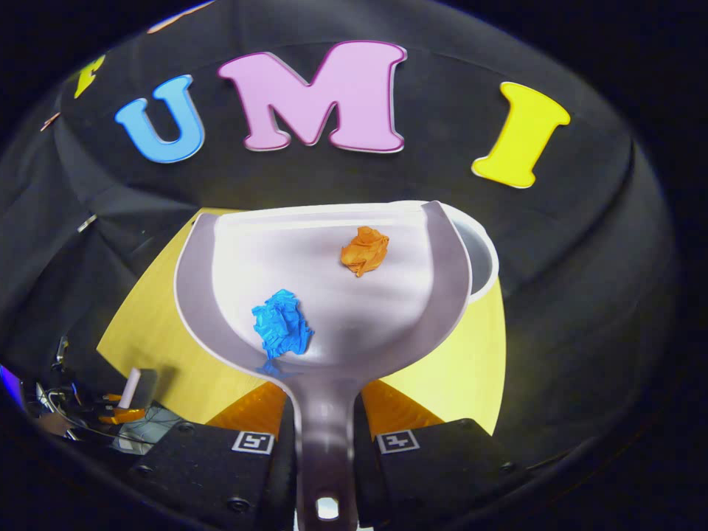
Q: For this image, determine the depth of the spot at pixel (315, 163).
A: Approx. 0.440 m
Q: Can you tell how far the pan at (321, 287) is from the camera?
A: Approx. 0.154 m
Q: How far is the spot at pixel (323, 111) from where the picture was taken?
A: Approx. 0.312 m
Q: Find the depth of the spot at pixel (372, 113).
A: Approx. 0.313 m
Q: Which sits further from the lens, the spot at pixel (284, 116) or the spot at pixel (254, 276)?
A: The spot at pixel (284, 116)
